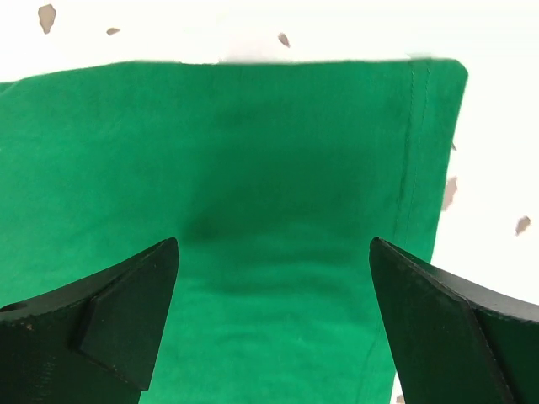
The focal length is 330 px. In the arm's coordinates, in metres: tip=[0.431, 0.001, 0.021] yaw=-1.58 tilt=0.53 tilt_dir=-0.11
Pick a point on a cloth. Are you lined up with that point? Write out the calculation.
Cloth: pixel (274, 167)
Going straight down, the gripper lands at: (271, 234)
Error right in the image ~ 0.001 m
Error up in the image ~ 0.034 m
Image right, in the arm's axes = (cos(yaw), sin(yaw)) = (cos(-1.58), sin(-1.58)) = (-0.009, -1.000)
Image up, in the arm's axes = (-sin(yaw), cos(yaw)) = (1.000, -0.009)
Move = error right * image right + error up * image up = 0.001 * (-0.009, -1.000) + 0.034 * (1.000, -0.009) = (0.034, -0.001) m
Target = tip + move = (0.431, 0.001) + (0.034, -0.001) = (0.465, 0.000) m
Distance to move = sqrt(0.034**2 + (-0.001)**2) = 0.034 m
Lined up (within 0.02 m)? 0.034 >= 0.02, so no
